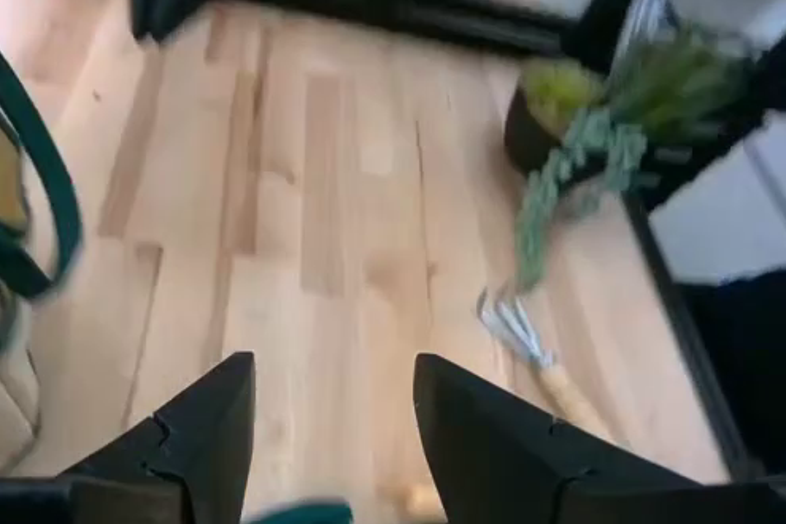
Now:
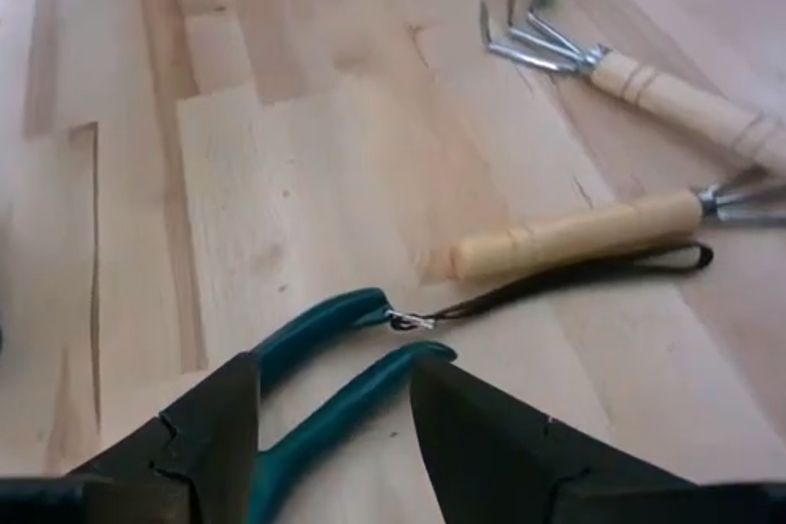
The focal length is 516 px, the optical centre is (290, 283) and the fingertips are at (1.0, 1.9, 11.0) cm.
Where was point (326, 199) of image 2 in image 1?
[327, 401]
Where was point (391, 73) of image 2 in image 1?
[404, 305]
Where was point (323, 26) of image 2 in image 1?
[367, 234]
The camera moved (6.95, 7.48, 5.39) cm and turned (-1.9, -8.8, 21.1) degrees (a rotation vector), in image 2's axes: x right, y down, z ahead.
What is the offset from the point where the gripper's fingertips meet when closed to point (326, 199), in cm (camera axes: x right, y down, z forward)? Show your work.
Match in image 1: (327, 401)
Lens distortion: small
Corrected for the turn = (327, 401) rotated by (1.9, 8.8, -21.1) degrees = (444, 350)
Parallax in y = 350 - 199 = 151 px
Pixels from centre = 350 - 283 = 67 px
Depth = (focal length · move down - pixels from centre · move ahead) / parallax = (516 · 7.48 - 67 · 5.39) / 151 = (3859.68 - 361.13) / 151 = 3498.55 / 151 = 23.2 cm
Right of the camera = (x - centre x) · depth / focal length = (326 - 290) · 23.2 / 516 = 1.6 cm
Down from the camera = (y - centre y) · depth / focal length = (199 - 283) · 23.2 / 516 = -3.8 cm
Offset = (right, down, depth) - fingertips = (1.6, -3.8, 23.2) - (1.0, 1.9, 11.0) = (0.6, -5.7, 12.2) cm
Is that point where the fingertips would close? no
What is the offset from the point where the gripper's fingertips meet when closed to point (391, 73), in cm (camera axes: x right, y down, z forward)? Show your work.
Match in image 1: (404, 305)
Lens distortion: small
Corrected for the turn = (404, 305) rotated by (1.9, 8.8, -21.1) degrees = (486, 229)
Parallax in y = 229 - 73 = 156 px
Pixels from centre = 229 - 283 = -54 px
Depth = (focal length · move down - pixels from centre · move ahead) / parallax = (516 · 7.48 - (-54) · 5.39) / 156 = (3859.68 - (-291.06)) / 156 = 4150.74 / 156 = 26.6 cm
Right of the camera = (x - centre x) · depth / focal length = (391 - 290) · 26.6 / 516 = 5.2 cm
Down from the camera = (y - centre y) · depth / focal length = (73 - 283) · 26.6 / 516 = -10.8 cm
Offset = (right, down, depth) - fingertips = (5.2, -10.8, 26.6) - (1.0, 1.9, 11.0) = (4.2, -12.7, 15.6) cm
Is that point where the fingertips would close? no
